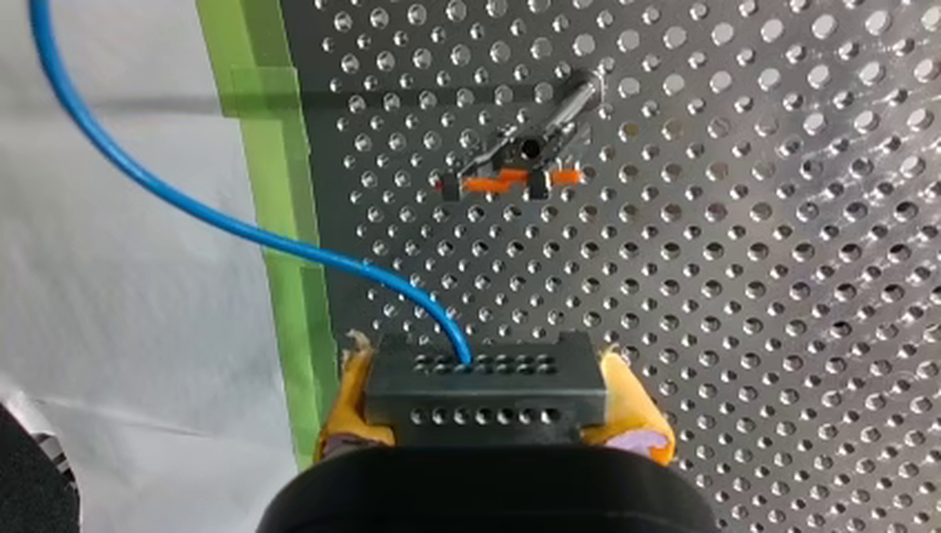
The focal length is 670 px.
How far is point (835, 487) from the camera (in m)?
0.364
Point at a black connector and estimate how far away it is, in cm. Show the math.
Pixel: (484, 385)
Opposite edges: (367, 392), (604, 388)
Size in pixels = sqrt((604 - 367)**2 + (392 - 388)**2) = 237 px
Real size ~ 4.0 cm
Depth = focal length * real size / size in pixels = 670 * 4.0 / 237 = 11.3 cm
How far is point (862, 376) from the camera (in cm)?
33.5
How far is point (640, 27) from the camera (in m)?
0.299
